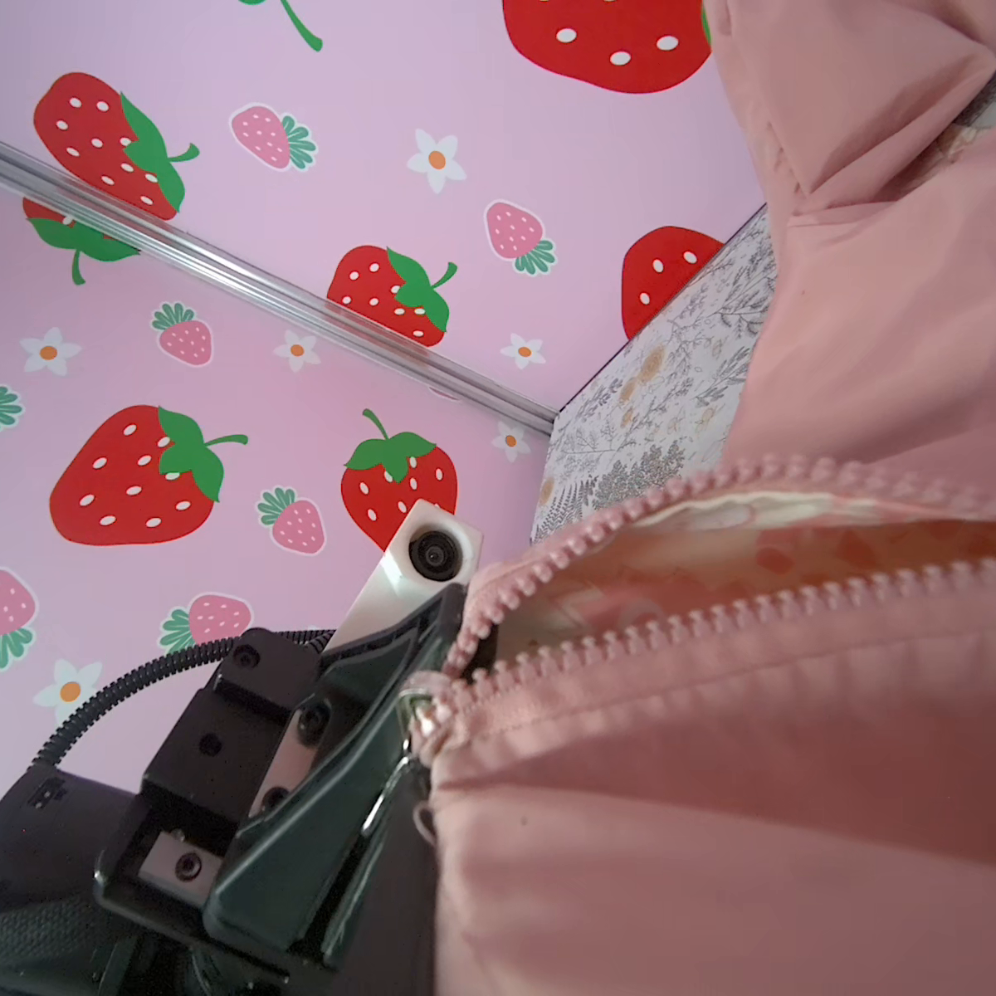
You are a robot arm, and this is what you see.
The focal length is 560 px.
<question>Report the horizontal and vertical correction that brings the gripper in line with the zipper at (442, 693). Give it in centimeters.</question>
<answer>0.1 centimetres right / 1.5 centimetres up</answer>
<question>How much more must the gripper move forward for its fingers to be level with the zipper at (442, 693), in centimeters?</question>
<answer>0.9 centimetres</answer>
